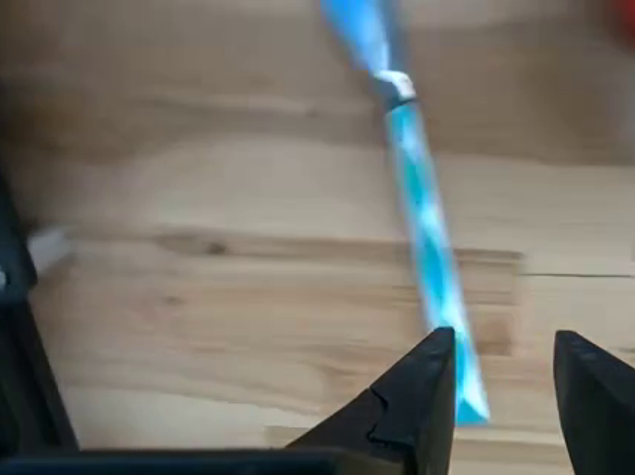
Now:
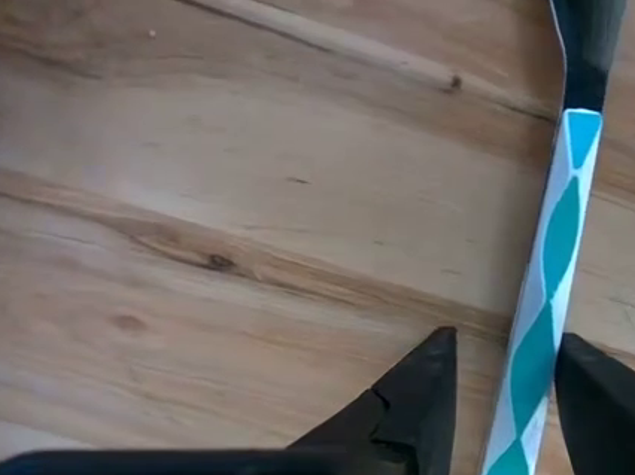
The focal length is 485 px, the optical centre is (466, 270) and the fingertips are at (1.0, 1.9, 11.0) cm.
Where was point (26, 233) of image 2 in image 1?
[109, 256]
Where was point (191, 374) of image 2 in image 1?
[220, 327]
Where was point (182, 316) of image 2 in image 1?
[205, 288]
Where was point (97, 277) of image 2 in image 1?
[152, 275]
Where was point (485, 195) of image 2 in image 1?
[359, 171]
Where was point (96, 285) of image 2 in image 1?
[152, 280]
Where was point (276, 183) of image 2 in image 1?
[239, 194]
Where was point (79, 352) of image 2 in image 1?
[151, 327]
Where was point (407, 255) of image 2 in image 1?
[327, 218]
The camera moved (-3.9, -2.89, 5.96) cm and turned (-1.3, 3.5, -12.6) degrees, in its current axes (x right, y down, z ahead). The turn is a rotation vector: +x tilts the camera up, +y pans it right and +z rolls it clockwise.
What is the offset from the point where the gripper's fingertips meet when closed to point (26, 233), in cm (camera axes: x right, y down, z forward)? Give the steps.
In image 1: (109, 256)
Lens distortion: small
Without the rotation = (109, 256) rotated by (1.3, -3.5, 12.6) degrees = (74, 159)
Shift in y = 159 - 233 = -74 px
Pixels from centre = 159 - 270 = -111 px
Depth = (focal length * move down - pixels from centre * move ahead) / shift = (485 * (-2.89) - (-111) * 5.96) / (-74) = (-1401.65 - (-661.56)) / (-74) = -740.09 / (-74) = 10.0 cm
Right of the camera ~ -9.2 cm
Down from the camera ~ -0.8 cm
From the fingertips = (right, down, depth) - fingertips = (-9.2, -0.8, 10.0) - (1.0, 1.9, 11.0) = (-10.2, -2.7, -1.0) cm
Between the fingers? no
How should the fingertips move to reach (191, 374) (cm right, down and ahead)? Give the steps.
In image 1: (220, 327)
Lens distortion: small
Without the rotation = (220, 327) rotated by (1.3, -3.5, 12.6) degrees = (176, 258)
Shift in y = 258 - 374 = -116 px
Pixels from centre = 258 - 270 = -12 px
Depth = (focal length * move down - pixels from centre * move ahead) / shift = (485 * (-2.89) - (-12) * 5.96) / (-116) = (-1401.65 - (-71.52)) / (-116) = -1330.13 / (-116) = 11.5 cm
Right of the camera = (x - centre x) * depth / focal length = (191 - 466) * 11.5 / 485 = -6.5 cm
Down from the camera = (y - centre y) * depth / focal length = (374 - 270) * 11.5 / 485 = 2.5 cm
From the fingertips = (right, down, depth) - fingertips = (-6.5, 2.5, 11.5) - (1.0, 1.9, 11.0) = (-7.5, 0.6, 0.5) cm
Between the fingers? no
